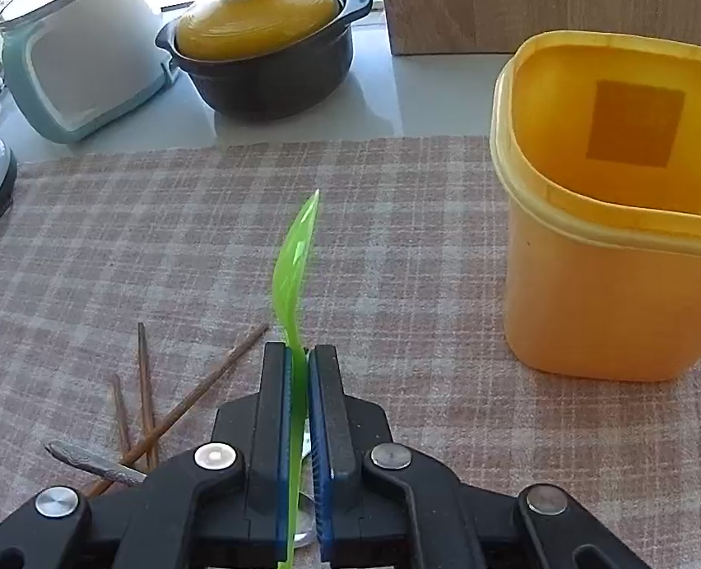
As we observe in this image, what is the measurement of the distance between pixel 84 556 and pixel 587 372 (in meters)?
0.245

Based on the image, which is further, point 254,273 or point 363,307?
point 254,273

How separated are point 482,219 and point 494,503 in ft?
0.871

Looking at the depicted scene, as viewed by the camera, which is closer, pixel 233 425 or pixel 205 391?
pixel 233 425

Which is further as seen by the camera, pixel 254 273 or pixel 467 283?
pixel 254 273

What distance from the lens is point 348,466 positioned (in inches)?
3.26

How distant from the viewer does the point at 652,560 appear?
7.51 inches

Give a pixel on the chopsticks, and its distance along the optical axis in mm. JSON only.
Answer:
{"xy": [196, 392], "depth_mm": 277}

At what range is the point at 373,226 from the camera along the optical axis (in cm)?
33.4

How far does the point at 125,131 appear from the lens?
456 mm

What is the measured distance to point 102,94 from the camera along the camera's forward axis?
43.3 cm

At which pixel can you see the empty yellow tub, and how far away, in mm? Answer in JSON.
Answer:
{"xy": [655, 219], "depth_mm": 136}

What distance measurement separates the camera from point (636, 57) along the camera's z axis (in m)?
0.194

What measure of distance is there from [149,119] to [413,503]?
1.579 ft

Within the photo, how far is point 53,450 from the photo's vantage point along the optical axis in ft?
0.874

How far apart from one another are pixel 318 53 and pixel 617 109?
240mm

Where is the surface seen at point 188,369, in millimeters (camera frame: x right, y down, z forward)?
(-97, 53, 294)

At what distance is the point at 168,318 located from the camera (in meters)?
0.317

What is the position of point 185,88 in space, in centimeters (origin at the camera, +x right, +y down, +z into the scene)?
(-17.1, -20.4, 48.2)

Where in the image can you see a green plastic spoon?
(296,261)
